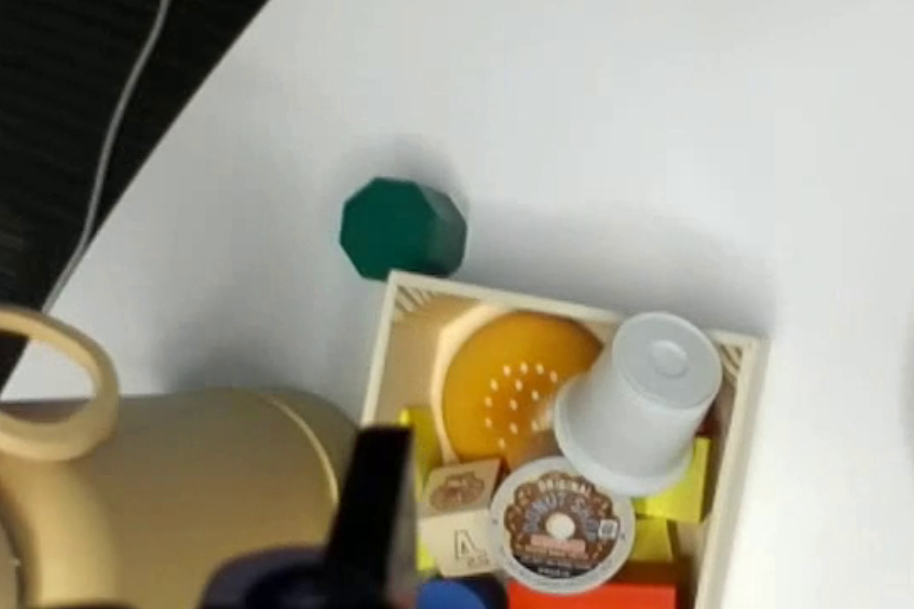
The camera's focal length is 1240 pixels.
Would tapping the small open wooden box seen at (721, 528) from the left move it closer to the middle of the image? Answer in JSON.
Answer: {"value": "no"}
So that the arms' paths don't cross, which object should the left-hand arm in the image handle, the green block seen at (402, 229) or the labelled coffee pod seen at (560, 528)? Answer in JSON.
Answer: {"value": "the green block"}
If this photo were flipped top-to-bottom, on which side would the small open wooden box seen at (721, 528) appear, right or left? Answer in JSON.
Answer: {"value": "right"}
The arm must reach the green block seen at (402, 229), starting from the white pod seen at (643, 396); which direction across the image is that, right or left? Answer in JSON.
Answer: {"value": "left"}
